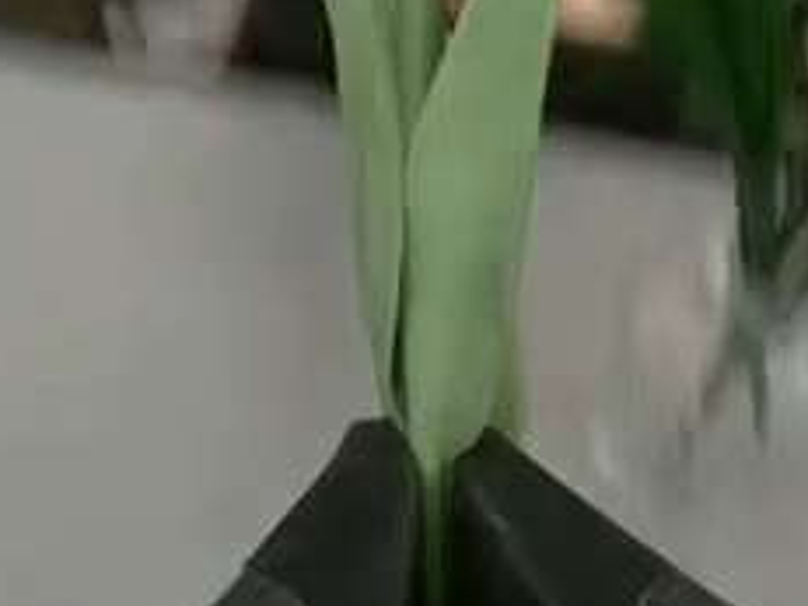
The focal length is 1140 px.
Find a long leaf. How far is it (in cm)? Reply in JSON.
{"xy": [473, 152], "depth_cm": 10.7}
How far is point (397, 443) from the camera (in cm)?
10.0
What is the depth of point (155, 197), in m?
0.44
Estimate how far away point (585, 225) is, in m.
0.44
